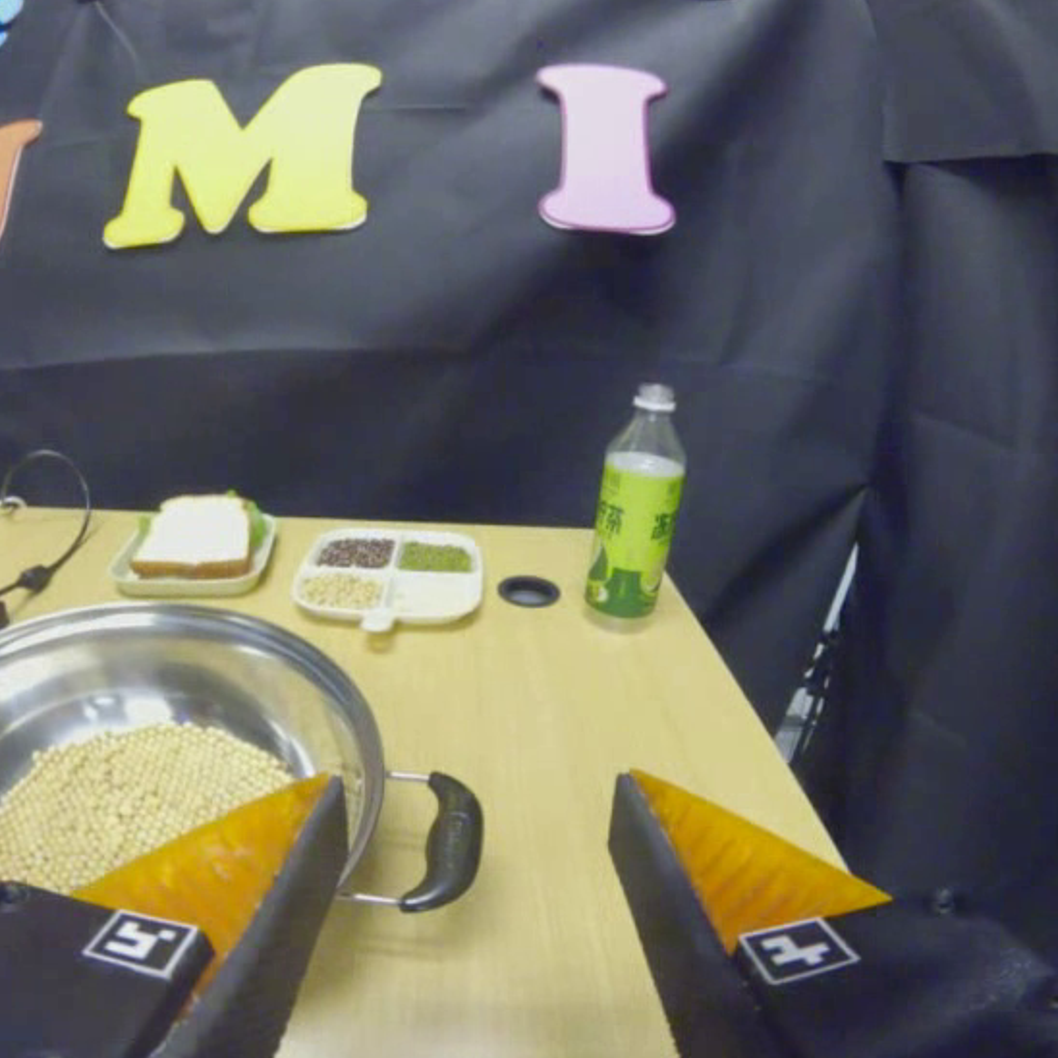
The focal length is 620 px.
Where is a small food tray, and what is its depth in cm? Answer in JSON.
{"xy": [360, 585], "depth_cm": 52.7}
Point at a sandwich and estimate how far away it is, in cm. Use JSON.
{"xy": [205, 528], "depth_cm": 56.6}
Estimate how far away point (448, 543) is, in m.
0.616
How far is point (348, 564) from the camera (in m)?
0.568
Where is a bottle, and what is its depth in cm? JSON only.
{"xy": [641, 456], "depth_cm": 43.8}
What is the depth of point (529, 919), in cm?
23.9
